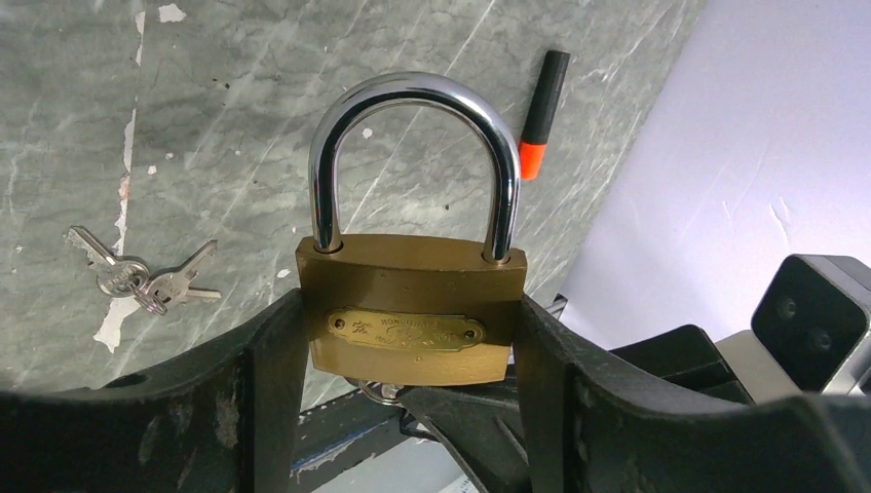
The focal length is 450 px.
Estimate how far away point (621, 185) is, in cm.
68.0
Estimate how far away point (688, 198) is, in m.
0.625
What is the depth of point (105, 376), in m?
0.210
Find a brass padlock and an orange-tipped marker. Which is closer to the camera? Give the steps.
Brass padlock: pixel (412, 297), depth ≈ 12.8 cm
Orange-tipped marker: pixel (548, 87), depth ≈ 35.2 cm
Comparison: 12.8 < 35.2
Closer: brass padlock
